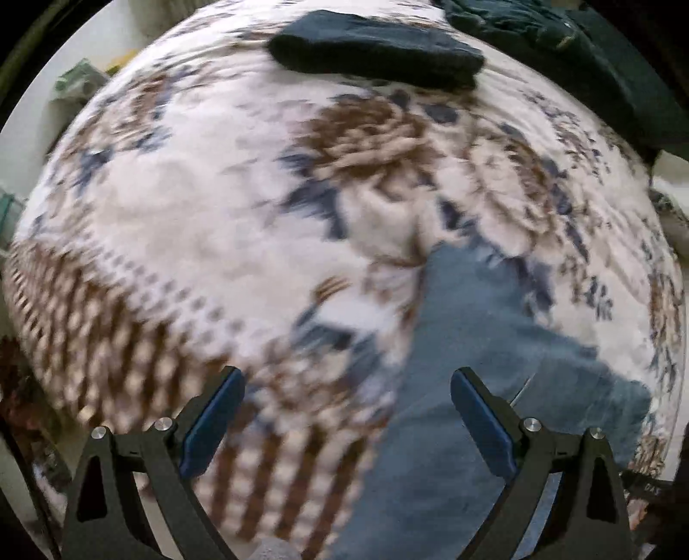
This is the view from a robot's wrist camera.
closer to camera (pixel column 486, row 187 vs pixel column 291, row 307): Pixel column 291, row 307
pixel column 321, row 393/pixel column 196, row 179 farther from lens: Pixel column 196, row 179
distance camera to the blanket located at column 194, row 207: 192 millimetres
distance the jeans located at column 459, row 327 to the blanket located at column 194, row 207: 235 millimetres
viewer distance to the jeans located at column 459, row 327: 175 millimetres
